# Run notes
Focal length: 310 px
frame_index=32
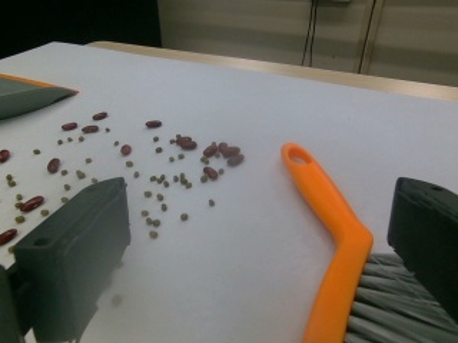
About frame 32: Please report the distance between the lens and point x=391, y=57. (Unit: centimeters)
about 129.9 cm
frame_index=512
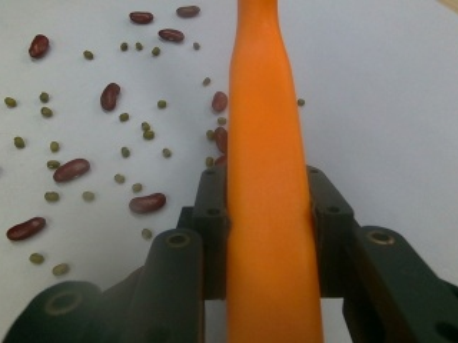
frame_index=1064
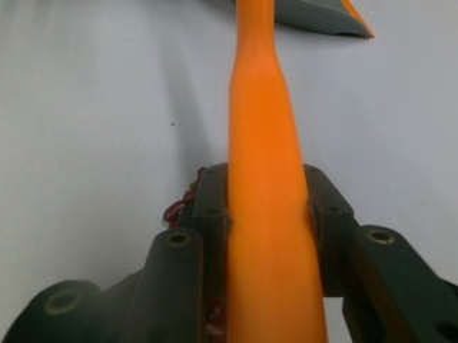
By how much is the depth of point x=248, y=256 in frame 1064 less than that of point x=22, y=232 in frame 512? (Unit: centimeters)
5.9 cm
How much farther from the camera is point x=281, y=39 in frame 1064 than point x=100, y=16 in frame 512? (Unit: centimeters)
5.6 cm
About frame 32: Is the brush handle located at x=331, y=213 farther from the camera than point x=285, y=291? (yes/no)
yes
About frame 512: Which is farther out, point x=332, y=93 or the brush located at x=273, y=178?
point x=332, y=93
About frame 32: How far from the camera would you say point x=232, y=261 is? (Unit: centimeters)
about 18.4 cm
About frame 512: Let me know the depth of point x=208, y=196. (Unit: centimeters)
about 8.6 cm
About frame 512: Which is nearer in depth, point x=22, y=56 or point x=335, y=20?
point x=22, y=56
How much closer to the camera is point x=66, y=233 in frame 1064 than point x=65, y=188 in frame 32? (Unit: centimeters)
9.9 cm
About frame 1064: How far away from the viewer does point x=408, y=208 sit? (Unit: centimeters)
about 17.3 cm
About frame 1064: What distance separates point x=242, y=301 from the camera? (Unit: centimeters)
about 6.9 cm
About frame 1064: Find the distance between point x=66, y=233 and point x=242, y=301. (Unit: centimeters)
about 10.7 cm
